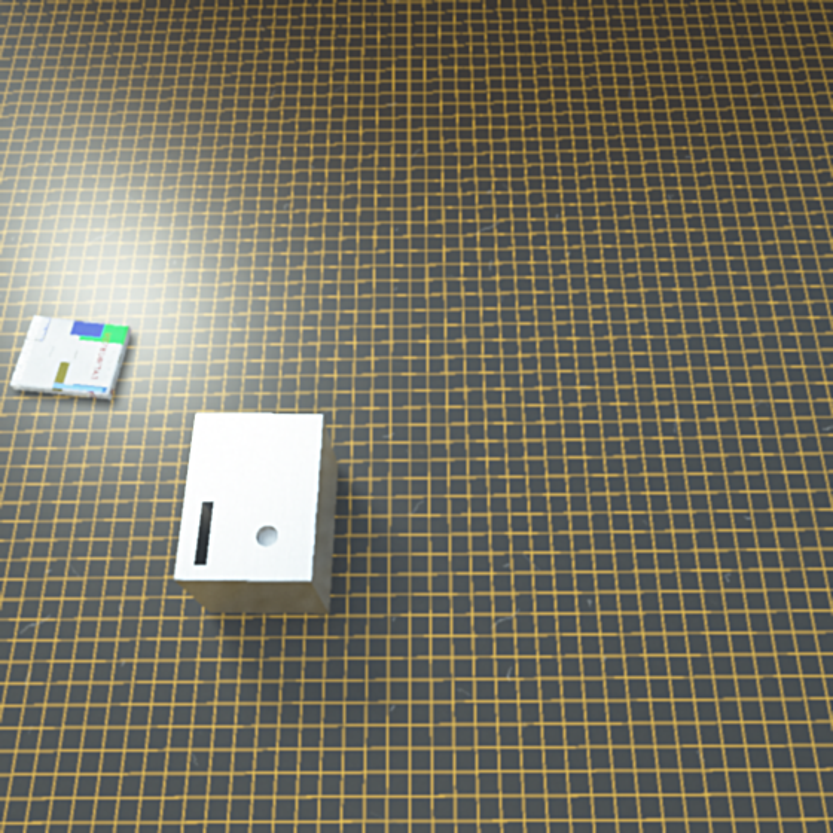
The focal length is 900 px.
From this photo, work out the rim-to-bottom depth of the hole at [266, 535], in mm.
6 mm

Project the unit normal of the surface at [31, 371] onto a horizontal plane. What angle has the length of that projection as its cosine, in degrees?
90 degrees

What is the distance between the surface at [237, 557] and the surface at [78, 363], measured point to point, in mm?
169 mm

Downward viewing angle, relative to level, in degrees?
65 degrees

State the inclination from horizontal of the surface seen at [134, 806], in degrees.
0 degrees

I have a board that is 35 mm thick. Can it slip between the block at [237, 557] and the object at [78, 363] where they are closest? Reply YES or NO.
YES

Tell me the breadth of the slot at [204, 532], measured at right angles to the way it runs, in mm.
6 mm

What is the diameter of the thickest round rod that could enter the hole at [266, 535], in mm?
10 mm

